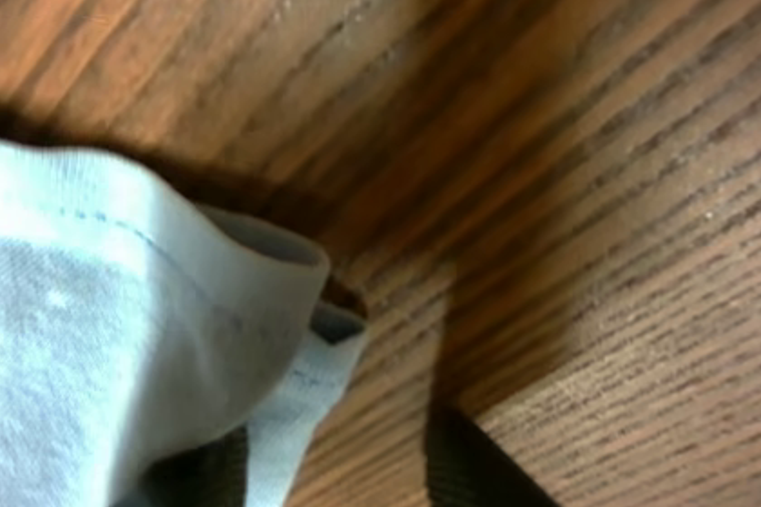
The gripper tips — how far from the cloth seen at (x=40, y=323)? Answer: 49mm
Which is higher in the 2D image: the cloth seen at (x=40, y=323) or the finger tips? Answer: the cloth seen at (x=40, y=323)
